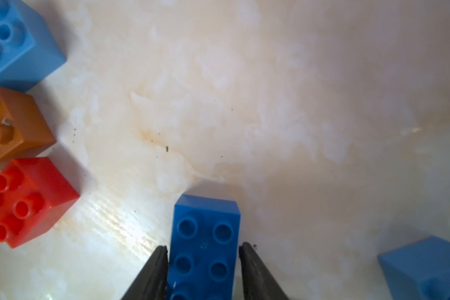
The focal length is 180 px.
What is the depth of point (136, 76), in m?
0.11
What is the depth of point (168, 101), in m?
0.11
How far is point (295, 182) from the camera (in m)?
0.10
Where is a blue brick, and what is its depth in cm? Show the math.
Position in the image: (207, 218)
Endpoints: (170, 252), (236, 259)
Span in pixels = √((236 − 170)² + (259 − 252)²) = 66 px
Real span ≈ 3.2 cm
Depth = focal length × real span ÷ span in pixels = 180 × 3.2 ÷ 66 = 8.7 cm
